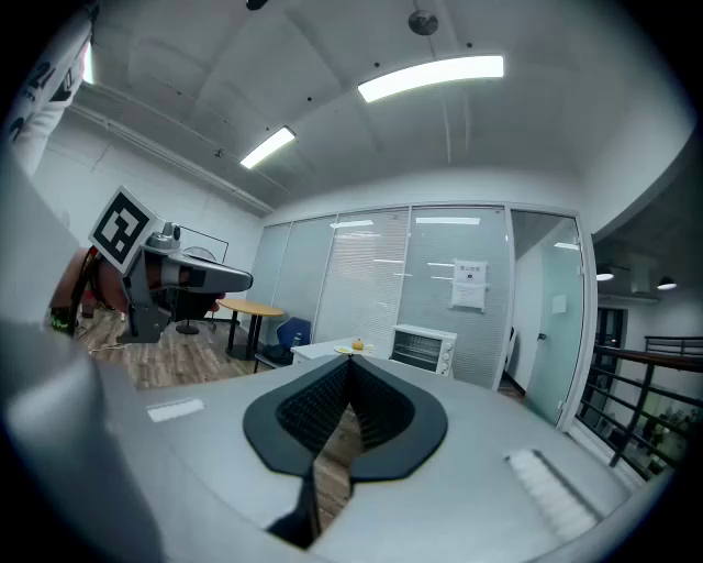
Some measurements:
the spot at pixel <342, 127> range from camera (m): 2.0
sensor-to-spot at pixel <504, 260> distance (m): 1.2
closer to viewer the spot at pixel <468, 307> vs the spot at pixel <398, 142>: spot at pixel <468, 307>
the spot at pixel <308, 331> depth value (m): 1.7
straight-line distance the spot at pixel <398, 142> to the spot at pixel <219, 170> (m): 3.5
the spot at pixel <219, 170> observed depth (m): 2.6
the spot at pixel <343, 124> depth estimate (m): 2.0
3D distance between the spot at pixel <504, 260> and the spot at pixel <468, 307> (m): 0.6
